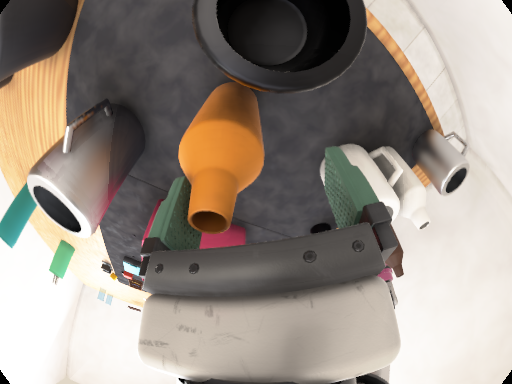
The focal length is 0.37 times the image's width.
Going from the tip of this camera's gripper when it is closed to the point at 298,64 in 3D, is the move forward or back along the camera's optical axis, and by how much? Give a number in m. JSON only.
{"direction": "forward", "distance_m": 0.028}

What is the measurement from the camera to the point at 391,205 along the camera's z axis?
0.675 ft

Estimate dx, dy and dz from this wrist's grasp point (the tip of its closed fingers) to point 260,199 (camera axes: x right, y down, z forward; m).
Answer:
(0.008, 0.022, 0.253)

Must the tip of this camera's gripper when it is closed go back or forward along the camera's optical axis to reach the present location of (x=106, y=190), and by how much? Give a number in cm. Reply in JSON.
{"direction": "forward", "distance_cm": 5.0}

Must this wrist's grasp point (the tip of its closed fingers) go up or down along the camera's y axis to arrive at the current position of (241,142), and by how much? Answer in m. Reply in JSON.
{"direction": "up", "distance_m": 0.026}

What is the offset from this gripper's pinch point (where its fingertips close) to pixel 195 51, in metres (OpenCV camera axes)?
(-0.080, -0.175, 0.056)

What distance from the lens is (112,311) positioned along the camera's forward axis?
2117 mm

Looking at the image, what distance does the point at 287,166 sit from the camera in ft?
1.07

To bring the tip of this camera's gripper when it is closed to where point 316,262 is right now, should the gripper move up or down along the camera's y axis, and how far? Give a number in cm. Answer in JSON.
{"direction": "down", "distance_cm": 3.0}

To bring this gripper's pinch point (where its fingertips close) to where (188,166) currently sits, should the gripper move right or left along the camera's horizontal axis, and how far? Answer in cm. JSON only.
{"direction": "left", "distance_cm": 4.8}

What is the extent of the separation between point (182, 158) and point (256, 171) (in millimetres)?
57

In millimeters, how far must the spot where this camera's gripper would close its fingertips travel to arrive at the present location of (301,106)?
176

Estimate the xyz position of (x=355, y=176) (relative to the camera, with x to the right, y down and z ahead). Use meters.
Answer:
(0.051, -0.008, 0.087)

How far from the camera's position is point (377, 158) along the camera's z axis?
0.931 feet

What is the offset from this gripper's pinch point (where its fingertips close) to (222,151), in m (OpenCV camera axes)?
(-0.023, -0.019, -0.015)

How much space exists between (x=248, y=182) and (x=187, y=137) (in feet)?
0.18

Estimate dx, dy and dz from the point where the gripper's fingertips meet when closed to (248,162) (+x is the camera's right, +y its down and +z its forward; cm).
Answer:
(-0.7, -1.3, -0.3)

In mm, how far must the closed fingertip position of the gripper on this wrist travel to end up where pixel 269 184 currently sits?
225

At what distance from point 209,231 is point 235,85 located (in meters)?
0.18

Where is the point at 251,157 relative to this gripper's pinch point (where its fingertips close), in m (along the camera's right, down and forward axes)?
(-0.005, -0.017, -0.002)
